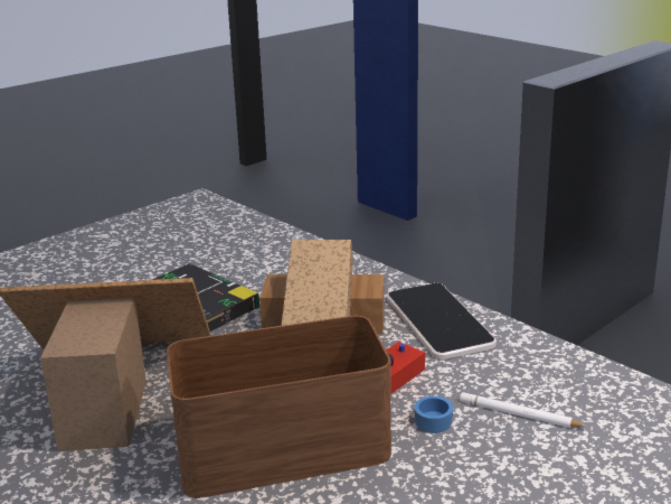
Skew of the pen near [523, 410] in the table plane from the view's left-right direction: 27 degrees
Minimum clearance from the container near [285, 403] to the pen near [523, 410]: 0.080 m
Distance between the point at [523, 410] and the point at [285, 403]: 0.227 m
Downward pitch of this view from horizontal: 25 degrees
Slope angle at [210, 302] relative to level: 0 degrees
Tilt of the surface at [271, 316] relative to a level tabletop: 90 degrees
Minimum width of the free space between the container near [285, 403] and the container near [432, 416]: 0.031 m
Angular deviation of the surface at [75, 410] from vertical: 0 degrees
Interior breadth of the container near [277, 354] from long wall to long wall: 0.087 m
